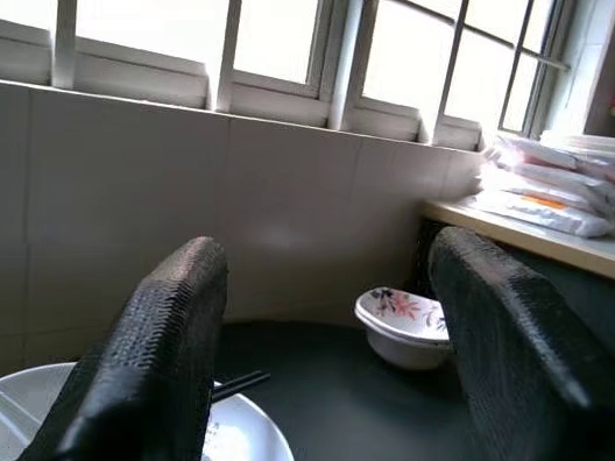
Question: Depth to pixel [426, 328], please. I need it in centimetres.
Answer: about 56.1 cm

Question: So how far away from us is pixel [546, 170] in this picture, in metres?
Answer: about 0.688 m

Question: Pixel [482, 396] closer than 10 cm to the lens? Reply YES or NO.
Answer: YES

